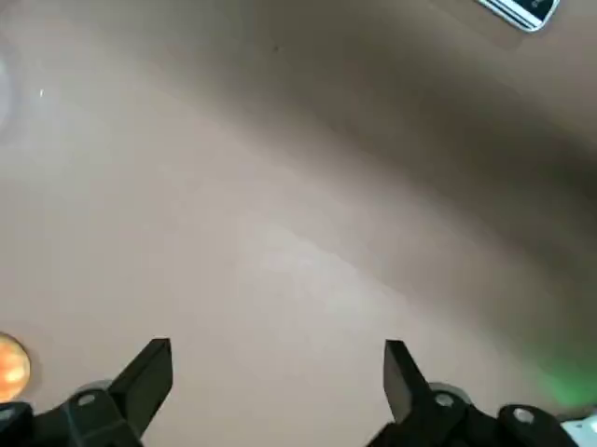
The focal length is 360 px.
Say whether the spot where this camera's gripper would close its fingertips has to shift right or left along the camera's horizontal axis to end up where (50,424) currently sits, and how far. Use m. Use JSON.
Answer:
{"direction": "left", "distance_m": 0.057}

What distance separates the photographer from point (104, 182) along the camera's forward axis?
45.5 cm

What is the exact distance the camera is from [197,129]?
0.45 meters

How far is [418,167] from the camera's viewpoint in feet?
1.54

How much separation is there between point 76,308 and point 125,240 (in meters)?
0.12

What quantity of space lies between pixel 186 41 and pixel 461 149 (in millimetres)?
366

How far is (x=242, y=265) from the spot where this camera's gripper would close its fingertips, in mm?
340

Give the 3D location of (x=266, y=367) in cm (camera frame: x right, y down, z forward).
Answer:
(-4.9, 20.2, 52.5)

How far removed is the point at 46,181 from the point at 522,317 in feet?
2.22

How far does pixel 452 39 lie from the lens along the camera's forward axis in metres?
0.44

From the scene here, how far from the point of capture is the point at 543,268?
51.0 cm

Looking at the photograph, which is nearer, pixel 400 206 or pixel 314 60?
pixel 314 60

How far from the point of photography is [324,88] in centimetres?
44.2

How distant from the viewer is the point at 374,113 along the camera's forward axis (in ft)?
1.48

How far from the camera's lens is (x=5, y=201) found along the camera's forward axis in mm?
454

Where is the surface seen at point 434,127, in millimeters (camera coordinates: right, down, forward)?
(171, -130, 459)

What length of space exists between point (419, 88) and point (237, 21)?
23.4 cm

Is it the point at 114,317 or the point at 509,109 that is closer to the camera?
the point at 509,109

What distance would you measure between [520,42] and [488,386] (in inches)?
19.05

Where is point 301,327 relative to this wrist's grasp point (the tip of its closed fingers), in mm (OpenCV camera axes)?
(11, 89, 357)

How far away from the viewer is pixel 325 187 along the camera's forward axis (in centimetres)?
47.0

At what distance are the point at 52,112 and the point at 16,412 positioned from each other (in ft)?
1.48

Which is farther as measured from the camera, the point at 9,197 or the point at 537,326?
the point at 537,326

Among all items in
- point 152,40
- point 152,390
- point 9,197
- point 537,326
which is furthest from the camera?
point 537,326

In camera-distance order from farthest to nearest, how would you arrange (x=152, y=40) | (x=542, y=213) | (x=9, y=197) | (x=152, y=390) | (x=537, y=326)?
(x=537, y=326)
(x=542, y=213)
(x=9, y=197)
(x=152, y=40)
(x=152, y=390)

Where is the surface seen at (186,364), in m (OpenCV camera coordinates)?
(-0.164, 0.196, 0.518)

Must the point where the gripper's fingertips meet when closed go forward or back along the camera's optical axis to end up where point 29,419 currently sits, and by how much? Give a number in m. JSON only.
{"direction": "back", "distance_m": 0.062}
